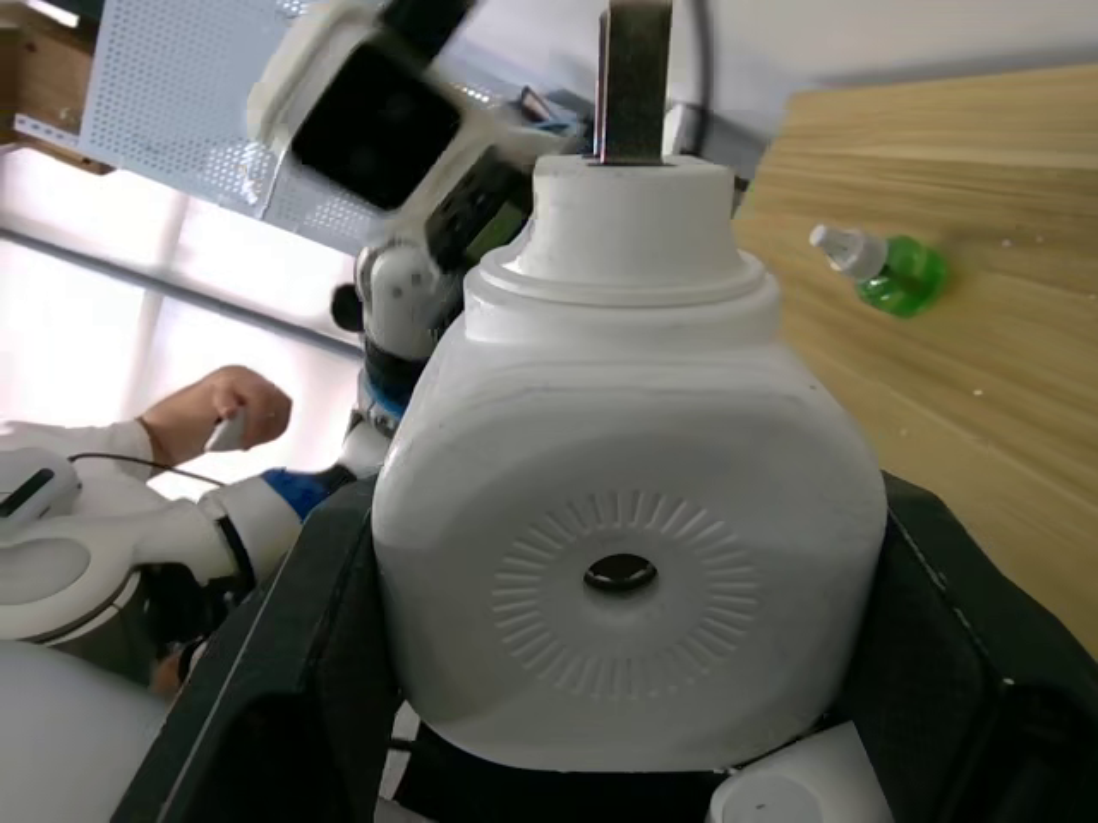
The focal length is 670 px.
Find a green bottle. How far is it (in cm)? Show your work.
Location: (898, 273)
Endpoints: (812, 232), (939, 296)
Apparent span = sqrt((939 - 812)**2 + (296 - 232)**2) = 142 px
Physical span ~ 8.9 cm
Depth = focal length * physical span / apparent span = 670 * 8.9 / 142 = 42.0 cm
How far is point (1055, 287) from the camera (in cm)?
33.9
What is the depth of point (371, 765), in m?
0.074
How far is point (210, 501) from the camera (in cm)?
33.7
